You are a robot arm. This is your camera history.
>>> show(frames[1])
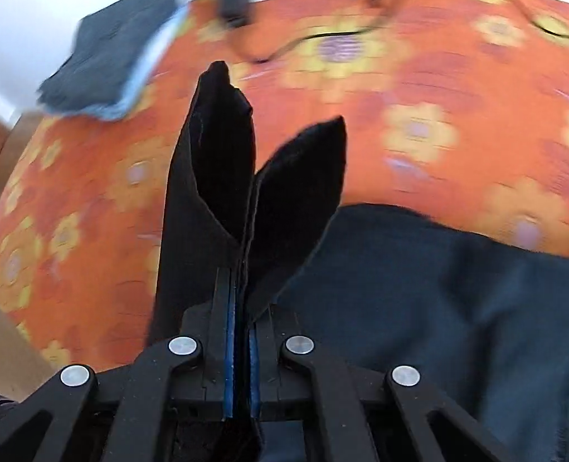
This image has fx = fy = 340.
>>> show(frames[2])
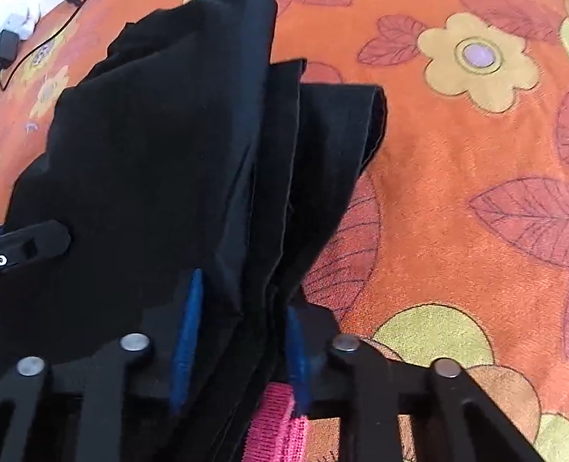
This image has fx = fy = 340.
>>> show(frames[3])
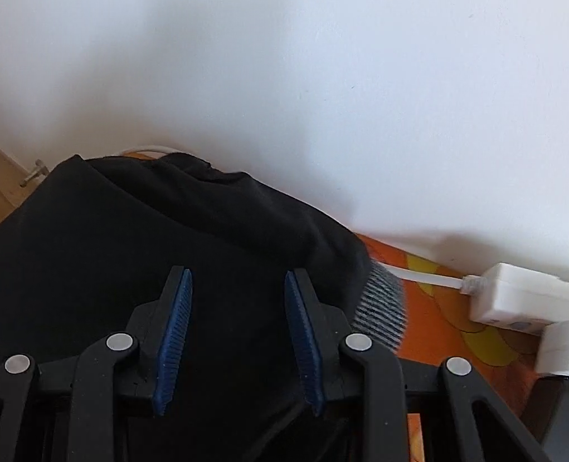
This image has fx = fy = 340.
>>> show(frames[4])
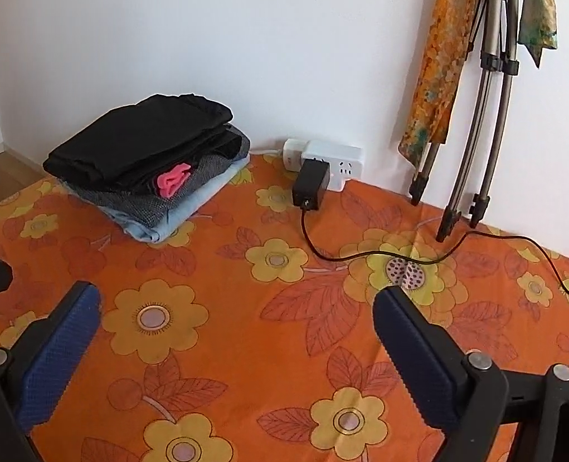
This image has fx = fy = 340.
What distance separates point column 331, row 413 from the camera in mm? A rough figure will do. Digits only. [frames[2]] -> 72
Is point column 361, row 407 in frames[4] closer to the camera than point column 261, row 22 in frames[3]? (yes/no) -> no
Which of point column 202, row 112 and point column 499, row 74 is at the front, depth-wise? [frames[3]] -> point column 499, row 74
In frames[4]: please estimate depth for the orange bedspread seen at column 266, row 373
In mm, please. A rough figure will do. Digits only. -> 275
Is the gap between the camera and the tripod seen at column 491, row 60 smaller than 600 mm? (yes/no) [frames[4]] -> yes
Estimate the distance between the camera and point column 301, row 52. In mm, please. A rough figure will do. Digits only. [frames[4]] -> 474
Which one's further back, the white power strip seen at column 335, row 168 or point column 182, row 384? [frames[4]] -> white power strip seen at column 335, row 168
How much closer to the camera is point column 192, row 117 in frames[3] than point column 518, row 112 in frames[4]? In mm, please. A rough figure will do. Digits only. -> 163
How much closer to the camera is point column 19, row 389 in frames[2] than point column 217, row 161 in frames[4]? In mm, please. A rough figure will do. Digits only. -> 403
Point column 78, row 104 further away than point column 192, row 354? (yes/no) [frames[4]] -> yes
